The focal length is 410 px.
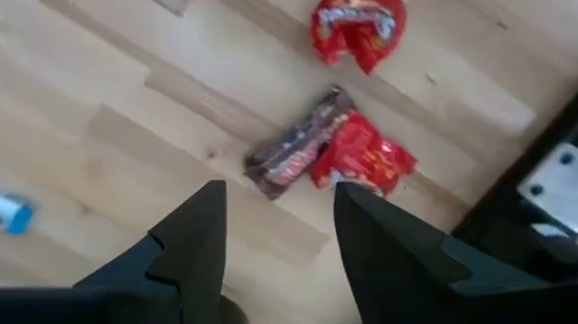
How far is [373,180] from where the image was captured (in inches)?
12.42

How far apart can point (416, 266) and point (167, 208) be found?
298 mm

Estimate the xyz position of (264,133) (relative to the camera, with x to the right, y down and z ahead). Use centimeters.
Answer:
(-2.0, -2.2, 32.0)

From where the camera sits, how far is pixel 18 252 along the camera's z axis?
1.140 feet

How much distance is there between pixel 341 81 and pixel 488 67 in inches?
4.25

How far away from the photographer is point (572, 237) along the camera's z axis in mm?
311

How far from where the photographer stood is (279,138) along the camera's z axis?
32.1 cm

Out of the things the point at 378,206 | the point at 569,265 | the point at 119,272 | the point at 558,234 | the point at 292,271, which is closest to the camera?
the point at 119,272

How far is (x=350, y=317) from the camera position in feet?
1.294

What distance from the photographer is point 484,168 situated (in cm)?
34.4

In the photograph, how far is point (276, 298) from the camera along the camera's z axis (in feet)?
1.252

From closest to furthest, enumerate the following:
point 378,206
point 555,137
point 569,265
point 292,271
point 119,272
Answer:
point 119,272 < point 378,206 < point 569,265 < point 555,137 < point 292,271

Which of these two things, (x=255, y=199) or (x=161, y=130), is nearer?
(x=161, y=130)

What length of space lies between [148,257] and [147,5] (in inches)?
10.10

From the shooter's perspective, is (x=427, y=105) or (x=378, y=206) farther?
(x=427, y=105)

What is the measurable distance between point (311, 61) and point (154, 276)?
259 millimetres

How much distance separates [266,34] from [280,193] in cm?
12.2

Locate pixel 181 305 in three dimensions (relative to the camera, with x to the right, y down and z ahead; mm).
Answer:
(-17, 22, 64)

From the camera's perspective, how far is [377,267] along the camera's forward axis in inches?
3.26

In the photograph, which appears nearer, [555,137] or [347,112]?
[347,112]

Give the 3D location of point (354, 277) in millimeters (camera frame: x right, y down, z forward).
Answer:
(14, 26, 97)

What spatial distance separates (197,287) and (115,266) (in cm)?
1.5

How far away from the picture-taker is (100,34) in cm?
28.2
